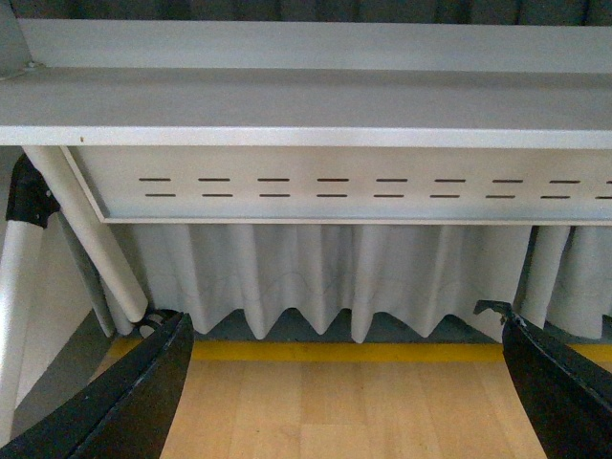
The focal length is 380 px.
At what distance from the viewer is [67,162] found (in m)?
0.53

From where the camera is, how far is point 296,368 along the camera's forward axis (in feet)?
2.55

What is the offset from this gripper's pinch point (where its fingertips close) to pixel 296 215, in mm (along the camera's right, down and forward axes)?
(-23, -52, 509)

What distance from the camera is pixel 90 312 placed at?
0.76 meters

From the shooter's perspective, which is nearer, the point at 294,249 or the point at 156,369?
the point at 156,369

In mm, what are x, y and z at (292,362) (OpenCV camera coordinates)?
(-28, 264, 787)

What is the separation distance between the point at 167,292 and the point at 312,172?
43.9cm

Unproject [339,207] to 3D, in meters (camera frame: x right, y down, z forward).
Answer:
(0.054, -0.042, 0.602)

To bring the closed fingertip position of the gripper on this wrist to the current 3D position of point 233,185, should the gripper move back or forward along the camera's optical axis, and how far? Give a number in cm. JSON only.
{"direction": "forward", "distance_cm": 47.4}

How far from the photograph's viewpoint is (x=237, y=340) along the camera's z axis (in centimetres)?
83.1

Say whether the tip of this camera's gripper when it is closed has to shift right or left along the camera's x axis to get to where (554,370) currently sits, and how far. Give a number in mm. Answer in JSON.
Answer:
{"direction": "right", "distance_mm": 43}

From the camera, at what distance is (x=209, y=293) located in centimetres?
80.1

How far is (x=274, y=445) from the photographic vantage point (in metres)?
0.66

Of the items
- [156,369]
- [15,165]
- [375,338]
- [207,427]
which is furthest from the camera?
[375,338]

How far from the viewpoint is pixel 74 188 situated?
543 millimetres

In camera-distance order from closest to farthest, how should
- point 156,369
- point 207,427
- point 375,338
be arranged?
point 156,369, point 207,427, point 375,338

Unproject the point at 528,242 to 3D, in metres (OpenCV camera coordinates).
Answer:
(0.423, 0.014, 0.720)

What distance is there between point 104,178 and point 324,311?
19.09 inches

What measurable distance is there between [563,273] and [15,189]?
92.7 cm

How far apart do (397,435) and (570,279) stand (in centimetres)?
44.1

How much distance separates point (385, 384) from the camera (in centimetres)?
75.1

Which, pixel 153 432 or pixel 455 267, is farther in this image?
pixel 455 267

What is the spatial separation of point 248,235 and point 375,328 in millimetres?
365

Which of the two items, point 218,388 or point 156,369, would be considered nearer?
point 156,369

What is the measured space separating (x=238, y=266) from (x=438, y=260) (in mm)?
381

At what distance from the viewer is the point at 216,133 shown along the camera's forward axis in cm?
37.9

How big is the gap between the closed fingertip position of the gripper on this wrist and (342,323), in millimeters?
790
